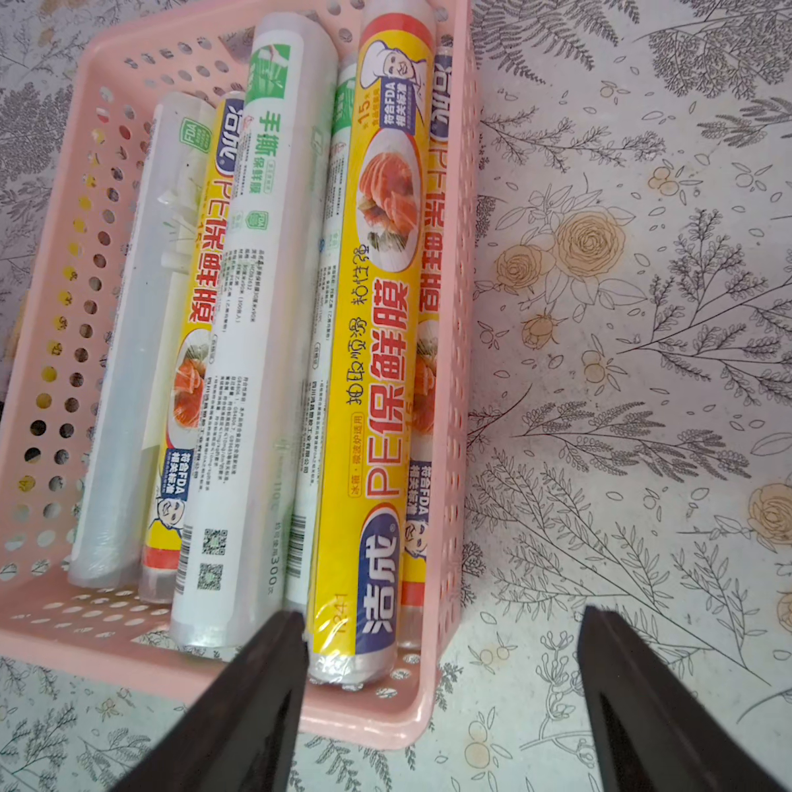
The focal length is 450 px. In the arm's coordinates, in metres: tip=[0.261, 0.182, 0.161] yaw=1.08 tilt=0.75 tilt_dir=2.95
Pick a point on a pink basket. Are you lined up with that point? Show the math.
Pink basket: pixel (49, 622)
Spot straight below the gripper: (516, 565)
Offset right in the image ≈ -0.237 m
Offset up in the image ≈ -0.028 m
Image right, in the arm's axes = (cos(yaw), sin(yaw)) = (cos(1.08), sin(1.08)) = (0.471, 0.882)
Image up, in the arm's axes = (-sin(yaw), cos(yaw)) = (-0.882, 0.471)
Move = offset right * image right + offset up * image up = -0.237 * (0.471, 0.882) + (-0.028) * (-0.882, 0.471) = (-0.087, -0.222) m
Goal = tip + move = (0.261, 0.182) + (-0.087, -0.222) = (0.174, -0.040) m
Distance to move = sqrt((-0.087)^2 + (-0.222)^2) = 0.238 m
Lined up (within 0.02 m)? 0.238 >= 0.02, so no
